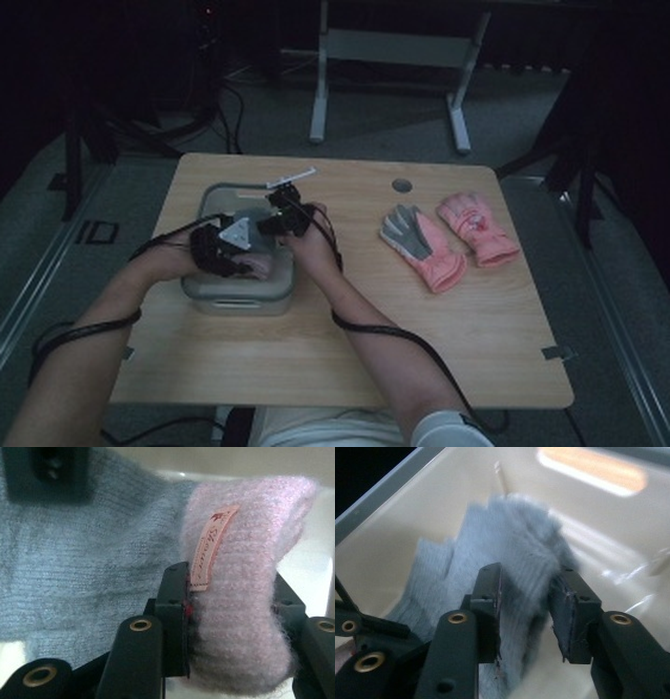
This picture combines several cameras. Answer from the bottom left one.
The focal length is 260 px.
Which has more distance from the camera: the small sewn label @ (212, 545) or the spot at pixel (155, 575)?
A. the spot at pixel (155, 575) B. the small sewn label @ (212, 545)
A
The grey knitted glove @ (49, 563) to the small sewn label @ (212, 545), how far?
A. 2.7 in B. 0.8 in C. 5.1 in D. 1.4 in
A
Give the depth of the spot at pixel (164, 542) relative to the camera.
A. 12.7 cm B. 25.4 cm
A
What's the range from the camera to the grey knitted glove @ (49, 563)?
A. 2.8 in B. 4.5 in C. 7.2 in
B
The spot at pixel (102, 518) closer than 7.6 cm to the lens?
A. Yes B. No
B
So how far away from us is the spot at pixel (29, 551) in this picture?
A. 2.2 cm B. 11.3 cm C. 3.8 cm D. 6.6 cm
B
